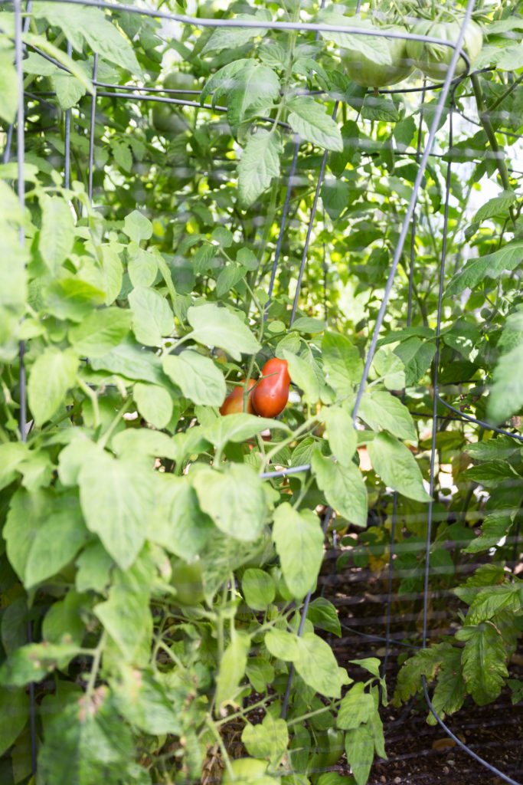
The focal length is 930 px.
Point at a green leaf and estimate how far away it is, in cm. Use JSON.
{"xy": [118, 503], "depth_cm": 57.1}
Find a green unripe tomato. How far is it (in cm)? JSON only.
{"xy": [442, 53], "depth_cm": 81.9}
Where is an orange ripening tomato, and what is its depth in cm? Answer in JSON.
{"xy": [272, 389], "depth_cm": 87.8}
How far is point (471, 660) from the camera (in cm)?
91.4
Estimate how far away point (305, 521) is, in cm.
64.9
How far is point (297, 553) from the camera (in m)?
0.635
